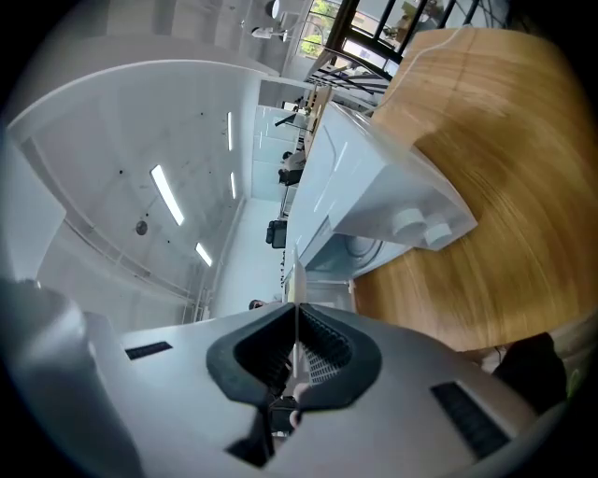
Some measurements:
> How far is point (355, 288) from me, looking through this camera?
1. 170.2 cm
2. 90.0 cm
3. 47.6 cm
3. 47.6 cm
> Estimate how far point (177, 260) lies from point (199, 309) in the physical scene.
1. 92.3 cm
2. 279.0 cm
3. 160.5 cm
3. 160.5 cm
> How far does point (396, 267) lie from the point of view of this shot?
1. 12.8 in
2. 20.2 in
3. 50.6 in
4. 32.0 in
1. 12.8 in
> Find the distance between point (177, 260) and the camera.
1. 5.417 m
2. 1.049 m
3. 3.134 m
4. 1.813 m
3. 3.134 m
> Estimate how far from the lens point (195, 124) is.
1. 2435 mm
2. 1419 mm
1. 2435 mm
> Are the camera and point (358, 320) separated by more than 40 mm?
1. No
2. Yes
2. Yes
